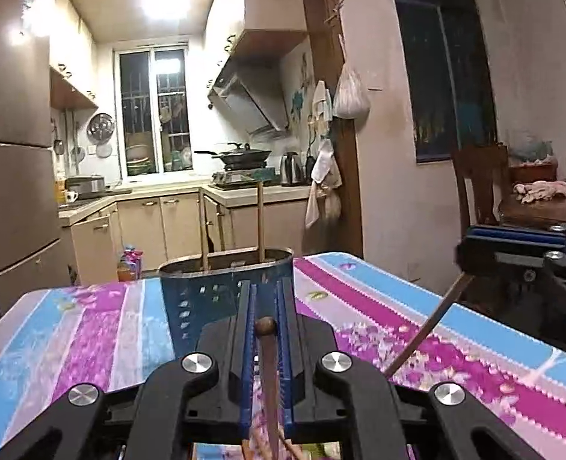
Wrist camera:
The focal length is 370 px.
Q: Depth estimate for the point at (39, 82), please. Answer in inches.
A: 40.8
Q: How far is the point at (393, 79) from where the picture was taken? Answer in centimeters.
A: 168.3
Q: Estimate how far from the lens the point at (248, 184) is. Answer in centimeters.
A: 239.8
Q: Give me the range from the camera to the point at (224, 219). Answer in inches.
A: 79.6
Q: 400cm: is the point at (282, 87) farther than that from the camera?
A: no
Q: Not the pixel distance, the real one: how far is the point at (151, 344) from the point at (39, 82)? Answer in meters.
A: 1.102
